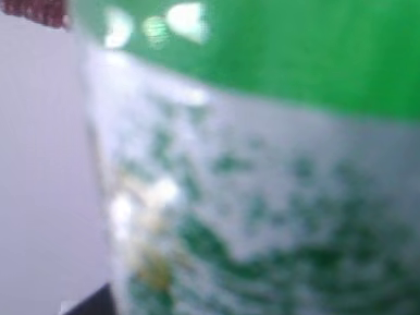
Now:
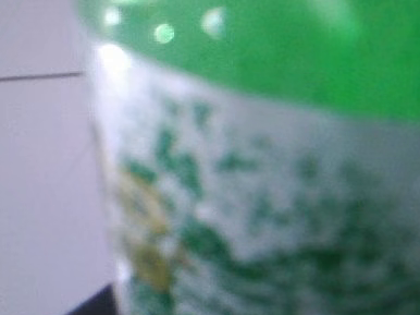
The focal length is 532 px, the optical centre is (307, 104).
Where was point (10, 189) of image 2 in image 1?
out of view
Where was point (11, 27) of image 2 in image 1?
out of view
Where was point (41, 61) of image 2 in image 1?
out of view
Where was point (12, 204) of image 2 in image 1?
out of view
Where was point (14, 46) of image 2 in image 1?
out of view
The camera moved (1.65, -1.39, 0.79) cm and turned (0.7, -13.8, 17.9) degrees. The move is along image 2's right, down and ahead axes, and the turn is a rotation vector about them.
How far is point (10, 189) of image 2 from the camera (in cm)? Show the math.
Match in image 1: out of view, so can't triangulate
Estimated depth ≈ 40.1 cm
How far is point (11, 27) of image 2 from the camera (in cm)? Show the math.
Match in image 1: out of view, so can't triangulate
Estimated depth ≈ 38.9 cm
